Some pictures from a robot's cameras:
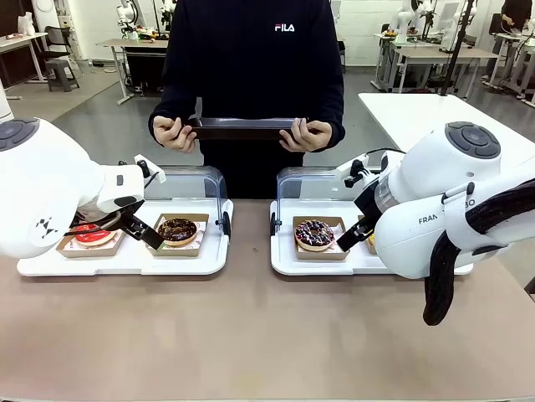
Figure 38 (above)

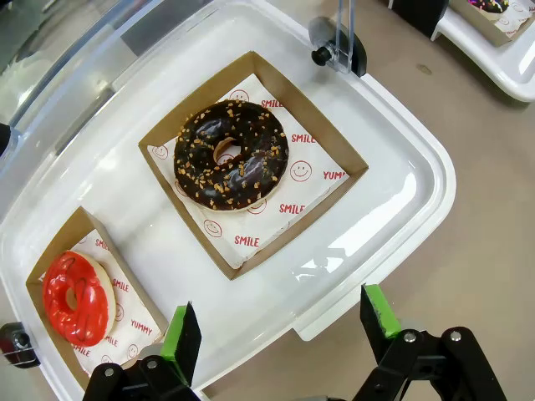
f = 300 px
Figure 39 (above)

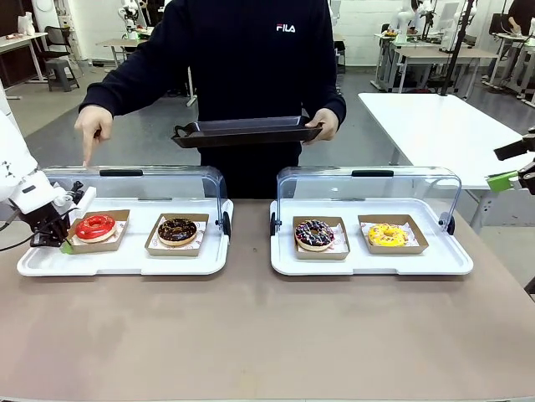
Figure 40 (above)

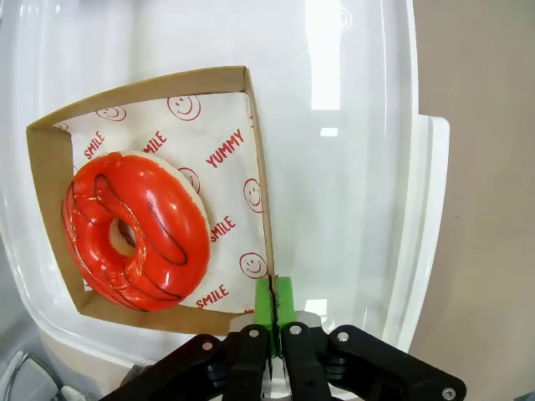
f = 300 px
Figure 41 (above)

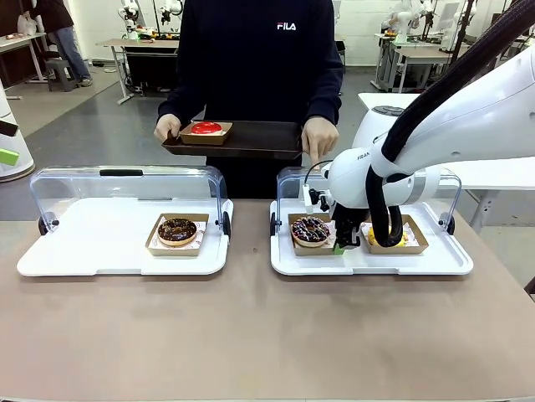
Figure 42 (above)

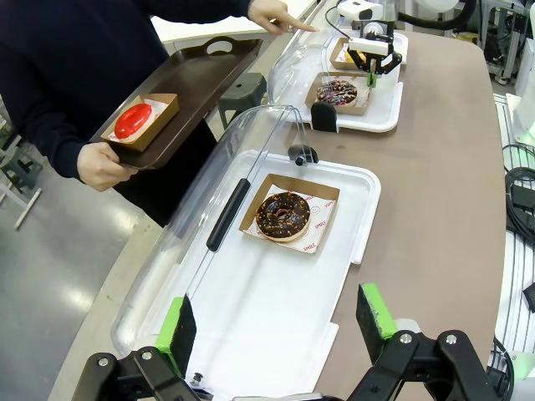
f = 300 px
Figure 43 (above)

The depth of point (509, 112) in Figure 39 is 226 mm.
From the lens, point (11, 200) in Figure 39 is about 282 mm away.
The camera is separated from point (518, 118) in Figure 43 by 664 mm.
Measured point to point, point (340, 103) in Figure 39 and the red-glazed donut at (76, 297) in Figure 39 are 290 mm apart.
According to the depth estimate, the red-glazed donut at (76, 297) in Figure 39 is 231 mm from the camera.
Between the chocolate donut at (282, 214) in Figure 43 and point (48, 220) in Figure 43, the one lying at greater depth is point (48, 220) in Figure 43.
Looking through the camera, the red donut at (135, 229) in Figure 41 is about 140 mm away.
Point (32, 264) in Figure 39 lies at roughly 275 mm from the camera.
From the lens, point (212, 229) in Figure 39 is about 233 mm away.
